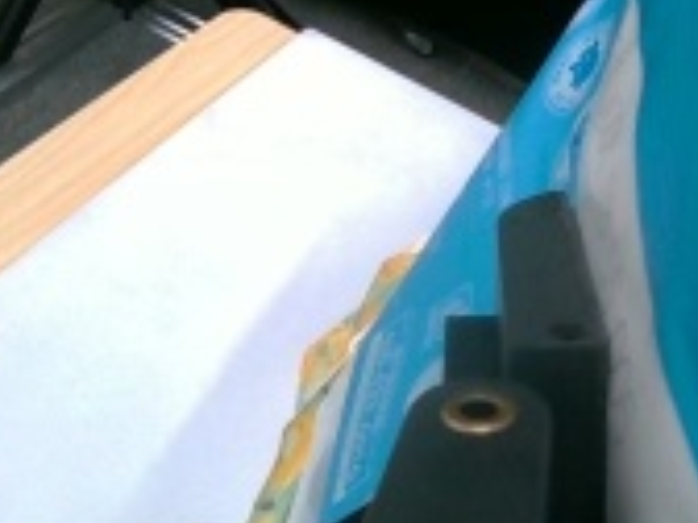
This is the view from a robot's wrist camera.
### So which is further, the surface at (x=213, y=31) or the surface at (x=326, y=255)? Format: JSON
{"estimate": "surface at (x=213, y=31)"}

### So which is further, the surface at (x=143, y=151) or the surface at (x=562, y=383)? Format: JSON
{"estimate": "surface at (x=143, y=151)"}

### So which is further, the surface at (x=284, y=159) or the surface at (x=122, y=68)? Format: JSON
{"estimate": "surface at (x=122, y=68)"}

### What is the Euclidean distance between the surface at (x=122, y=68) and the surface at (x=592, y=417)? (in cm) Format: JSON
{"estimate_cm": 157}

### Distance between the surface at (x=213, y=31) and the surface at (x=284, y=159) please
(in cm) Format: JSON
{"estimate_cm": 15}

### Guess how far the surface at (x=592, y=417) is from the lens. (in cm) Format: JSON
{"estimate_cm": 8}

